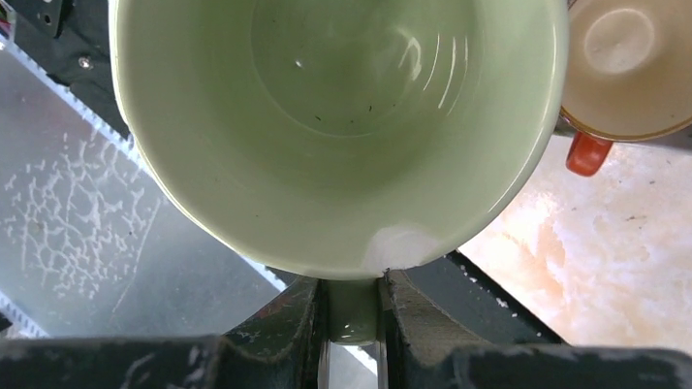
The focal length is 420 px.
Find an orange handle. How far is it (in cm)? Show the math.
Location: (588, 153)
Edge pixels: (580, 175), (594, 138)
Apparent span = sqrt((594 - 580)^2 + (175 - 138)^2) = 40 px
Physical span ≈ 1.6 cm
Depth = focal length * physical span / apparent span = 420 * 1.6 / 40 = 16.8 cm
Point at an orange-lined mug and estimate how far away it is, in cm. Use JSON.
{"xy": [662, 20], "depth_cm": 16.4}
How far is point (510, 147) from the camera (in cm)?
10.8
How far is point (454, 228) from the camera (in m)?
0.111
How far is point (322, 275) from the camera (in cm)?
10.9
